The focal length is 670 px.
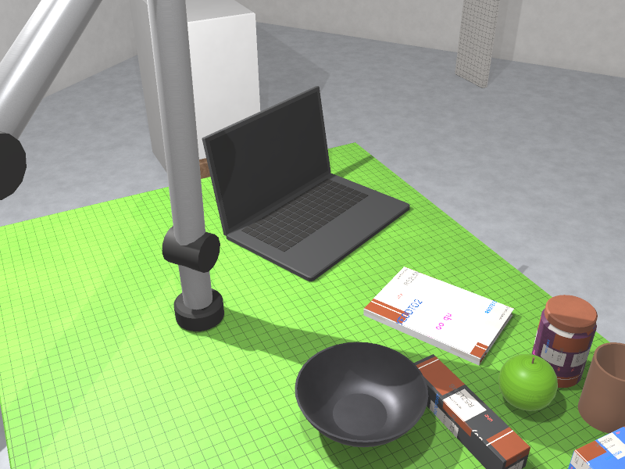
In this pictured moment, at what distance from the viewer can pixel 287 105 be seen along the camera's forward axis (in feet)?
4.341

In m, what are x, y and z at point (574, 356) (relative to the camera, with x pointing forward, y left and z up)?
(0.918, -0.361, -0.167)

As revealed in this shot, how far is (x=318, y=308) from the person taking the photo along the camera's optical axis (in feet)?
3.639

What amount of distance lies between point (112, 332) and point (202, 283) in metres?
0.173

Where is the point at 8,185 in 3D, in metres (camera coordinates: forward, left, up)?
(0.590, 0.269, 0.043)

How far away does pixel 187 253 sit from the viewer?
0.984 meters

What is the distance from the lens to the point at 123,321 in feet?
3.557

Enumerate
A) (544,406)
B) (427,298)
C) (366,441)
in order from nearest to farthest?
1. (366,441)
2. (544,406)
3. (427,298)

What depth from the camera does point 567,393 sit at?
952mm

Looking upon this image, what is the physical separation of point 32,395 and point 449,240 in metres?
0.768

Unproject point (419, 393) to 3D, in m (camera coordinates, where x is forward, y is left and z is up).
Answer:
(0.900, -0.144, -0.215)

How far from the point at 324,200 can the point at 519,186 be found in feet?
5.224

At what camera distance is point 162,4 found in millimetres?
802

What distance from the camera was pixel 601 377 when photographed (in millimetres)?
861

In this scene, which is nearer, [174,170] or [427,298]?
[174,170]

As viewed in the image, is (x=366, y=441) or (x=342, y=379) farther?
(x=342, y=379)

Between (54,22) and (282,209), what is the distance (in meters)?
0.755

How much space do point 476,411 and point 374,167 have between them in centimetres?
75.2

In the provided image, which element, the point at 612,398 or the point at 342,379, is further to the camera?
the point at 342,379

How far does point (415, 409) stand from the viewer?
889 mm

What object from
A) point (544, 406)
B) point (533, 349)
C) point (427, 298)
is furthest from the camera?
point (427, 298)

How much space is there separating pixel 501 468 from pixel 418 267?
44.8 cm

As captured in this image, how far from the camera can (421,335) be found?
1039 millimetres
